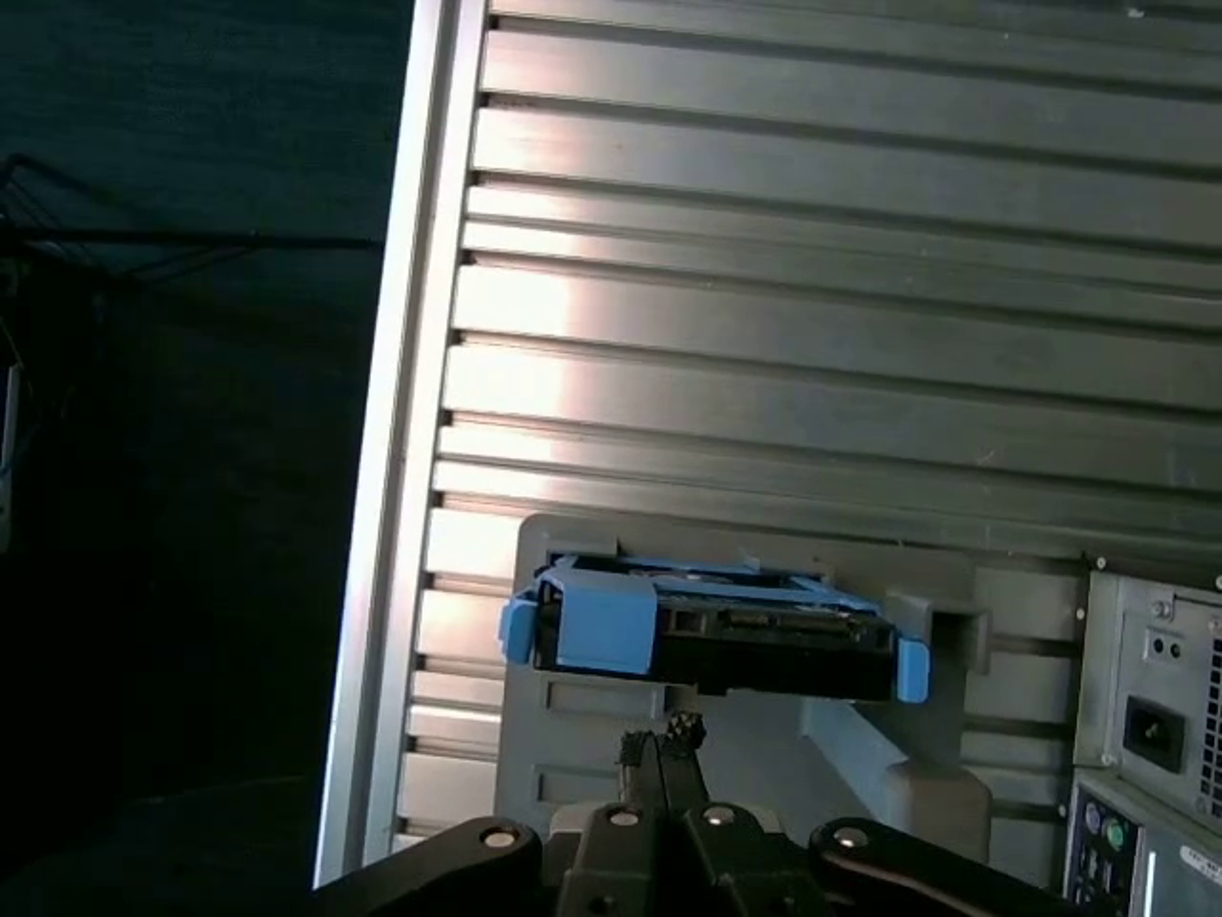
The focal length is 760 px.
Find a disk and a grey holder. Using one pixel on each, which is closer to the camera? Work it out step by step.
Disk: pixel (711, 640), depth ≈ 21.0 cm
Grey holder: pixel (554, 707), depth ≈ 35.3 cm
Comparison: 21.0 < 35.3
Answer: disk
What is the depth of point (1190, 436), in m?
0.364
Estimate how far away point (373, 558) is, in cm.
36.5
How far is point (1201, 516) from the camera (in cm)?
36.3
